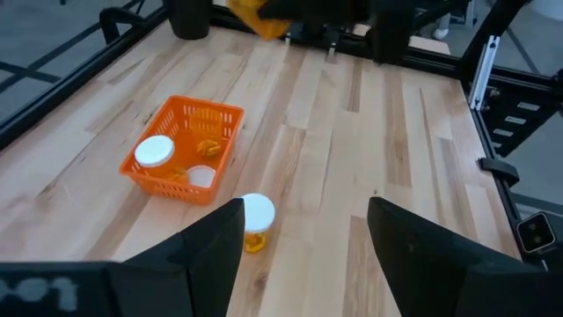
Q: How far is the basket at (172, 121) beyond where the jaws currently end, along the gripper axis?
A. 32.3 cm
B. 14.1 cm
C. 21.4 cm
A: A
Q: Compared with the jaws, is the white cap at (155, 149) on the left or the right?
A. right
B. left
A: B
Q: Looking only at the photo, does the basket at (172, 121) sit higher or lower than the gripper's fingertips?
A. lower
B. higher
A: B
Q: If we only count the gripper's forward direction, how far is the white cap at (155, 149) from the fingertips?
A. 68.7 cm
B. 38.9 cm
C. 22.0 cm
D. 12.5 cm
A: C
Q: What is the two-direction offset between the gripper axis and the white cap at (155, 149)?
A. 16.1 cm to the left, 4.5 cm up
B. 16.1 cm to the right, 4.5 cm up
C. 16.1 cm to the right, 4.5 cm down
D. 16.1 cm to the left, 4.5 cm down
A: D
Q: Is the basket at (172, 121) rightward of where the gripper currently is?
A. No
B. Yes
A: A
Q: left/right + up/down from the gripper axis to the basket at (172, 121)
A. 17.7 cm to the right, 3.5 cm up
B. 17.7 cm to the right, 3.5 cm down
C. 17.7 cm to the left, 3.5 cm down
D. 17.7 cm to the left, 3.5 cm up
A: C
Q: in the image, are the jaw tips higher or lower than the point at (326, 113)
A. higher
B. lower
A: B
